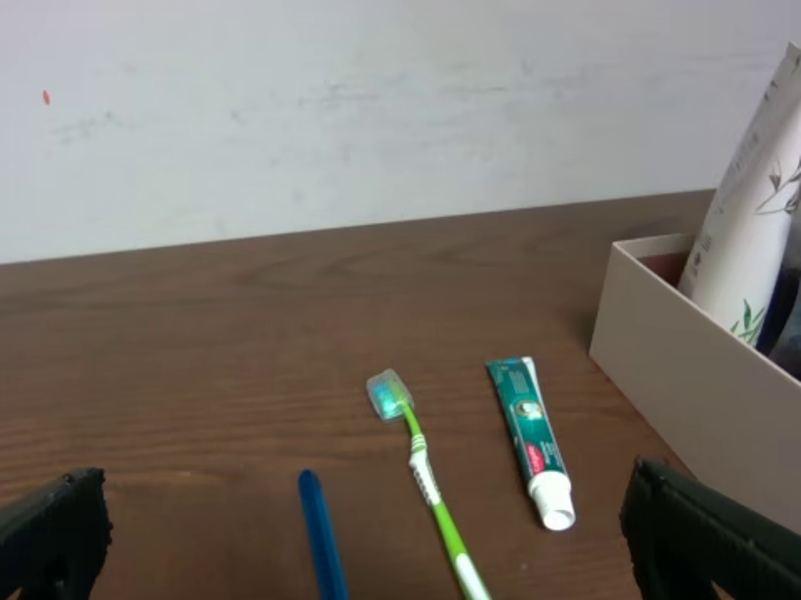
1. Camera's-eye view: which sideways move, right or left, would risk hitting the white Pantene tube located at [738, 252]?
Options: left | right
right
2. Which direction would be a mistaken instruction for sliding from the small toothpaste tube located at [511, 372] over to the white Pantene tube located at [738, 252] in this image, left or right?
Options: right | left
left
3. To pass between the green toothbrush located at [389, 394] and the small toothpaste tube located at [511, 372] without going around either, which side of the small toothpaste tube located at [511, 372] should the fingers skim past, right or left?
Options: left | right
left
